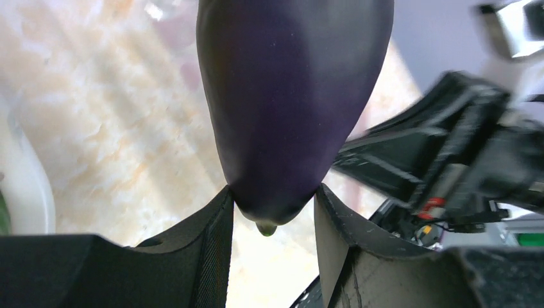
how far left or right do the fingers have to go to be in line with the dark purple eggplant
Reply in plain English.
Probably 0.5 centimetres to the right.
